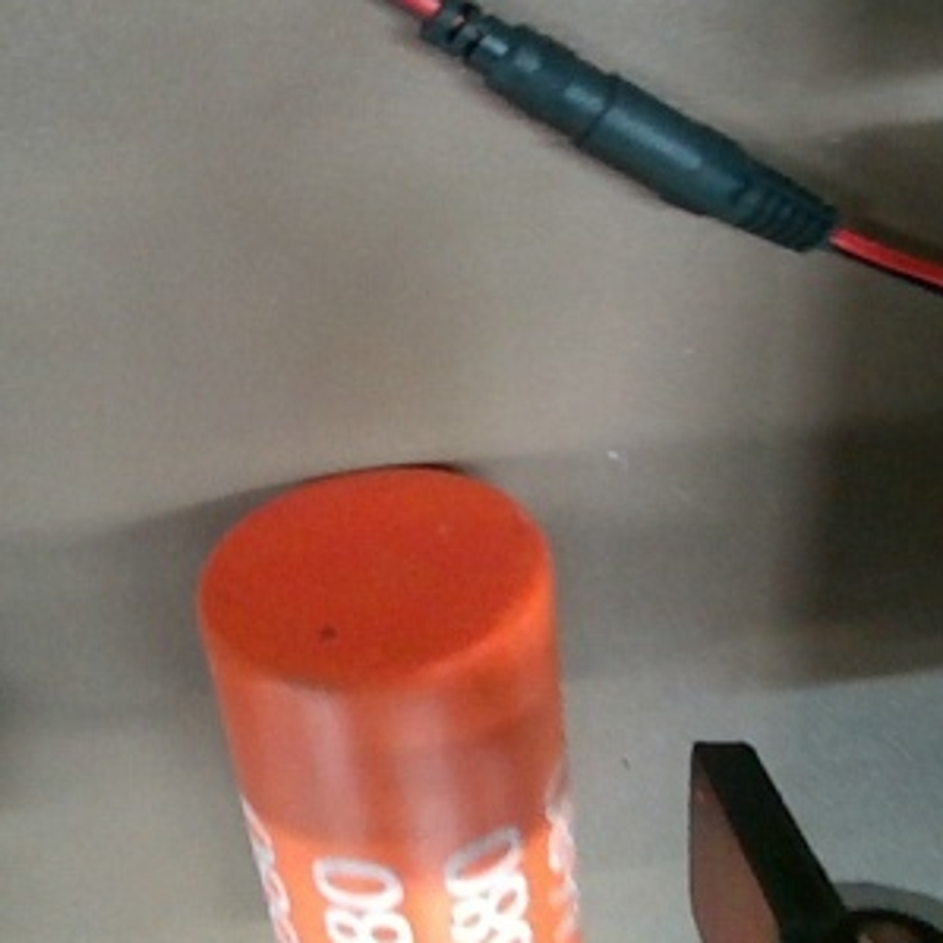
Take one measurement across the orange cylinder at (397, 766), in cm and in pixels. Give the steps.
Actual size ≈ 4.3 cm
Edges: (238, 779), (565, 754)
Size in pixels = √((565 - 238)² + (779 - 754)²) = 328 px
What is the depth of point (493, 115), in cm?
15.8
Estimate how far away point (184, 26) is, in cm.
15.0
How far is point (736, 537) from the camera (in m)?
0.189
